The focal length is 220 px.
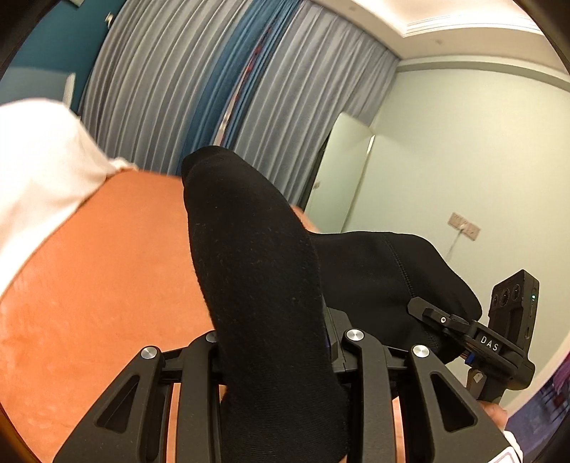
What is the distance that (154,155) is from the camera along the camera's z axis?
56.11 inches

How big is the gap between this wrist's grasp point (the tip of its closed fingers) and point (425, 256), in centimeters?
16.3

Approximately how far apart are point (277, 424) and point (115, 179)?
1.156 meters

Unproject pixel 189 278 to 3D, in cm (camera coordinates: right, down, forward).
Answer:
(-23.3, 9.6, 48.4)

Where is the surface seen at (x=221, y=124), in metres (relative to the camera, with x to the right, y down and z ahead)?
(-0.503, -0.868, 1.467)

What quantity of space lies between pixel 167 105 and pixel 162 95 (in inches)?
4.19

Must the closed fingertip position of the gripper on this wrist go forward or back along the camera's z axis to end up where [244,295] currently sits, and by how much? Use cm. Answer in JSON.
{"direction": "back", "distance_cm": 6.1}

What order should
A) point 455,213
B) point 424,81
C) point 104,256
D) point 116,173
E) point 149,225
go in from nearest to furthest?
point 104,256, point 149,225, point 116,173, point 455,213, point 424,81

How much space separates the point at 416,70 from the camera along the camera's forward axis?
1.298 meters

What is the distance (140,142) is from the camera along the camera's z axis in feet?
4.406

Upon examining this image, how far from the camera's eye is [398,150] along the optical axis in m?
1.575

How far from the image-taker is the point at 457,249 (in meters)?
1.039

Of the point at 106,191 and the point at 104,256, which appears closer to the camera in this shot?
the point at 104,256

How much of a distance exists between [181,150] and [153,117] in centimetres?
38.6

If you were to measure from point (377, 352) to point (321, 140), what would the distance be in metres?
1.897

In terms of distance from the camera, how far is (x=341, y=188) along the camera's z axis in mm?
2150

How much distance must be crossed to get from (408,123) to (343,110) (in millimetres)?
593

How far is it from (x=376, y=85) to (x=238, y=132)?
55.30 inches

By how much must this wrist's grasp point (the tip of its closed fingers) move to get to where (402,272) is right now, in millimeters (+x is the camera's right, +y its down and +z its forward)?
(105, -4, 47)

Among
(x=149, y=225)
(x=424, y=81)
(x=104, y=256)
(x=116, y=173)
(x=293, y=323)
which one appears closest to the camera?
(x=293, y=323)

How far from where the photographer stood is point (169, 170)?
4.980ft

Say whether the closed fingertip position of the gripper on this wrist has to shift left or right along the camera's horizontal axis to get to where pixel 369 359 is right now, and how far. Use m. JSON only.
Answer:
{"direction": "right", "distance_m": 0.030}

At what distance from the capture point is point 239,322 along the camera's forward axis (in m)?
0.067

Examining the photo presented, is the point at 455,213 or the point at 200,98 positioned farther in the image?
the point at 200,98

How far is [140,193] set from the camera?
2.514 feet

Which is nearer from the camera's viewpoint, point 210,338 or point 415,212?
point 210,338

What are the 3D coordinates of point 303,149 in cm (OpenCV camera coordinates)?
(13.8, -74.8, 174.0)
